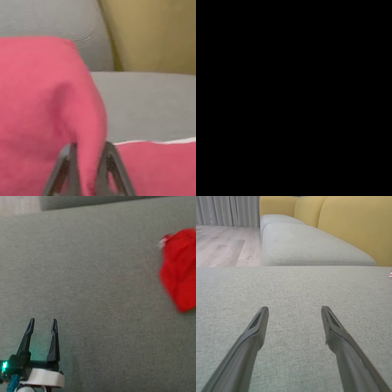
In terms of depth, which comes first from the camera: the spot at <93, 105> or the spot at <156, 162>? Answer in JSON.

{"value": "spot at <93, 105>"}

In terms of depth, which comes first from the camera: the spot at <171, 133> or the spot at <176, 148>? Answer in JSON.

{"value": "spot at <176, 148>"}

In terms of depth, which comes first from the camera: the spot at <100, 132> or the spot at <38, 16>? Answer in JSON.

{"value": "spot at <100, 132>"}

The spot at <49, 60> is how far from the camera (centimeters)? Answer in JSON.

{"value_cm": 12.4}

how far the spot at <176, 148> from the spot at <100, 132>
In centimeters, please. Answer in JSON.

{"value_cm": 14.8}

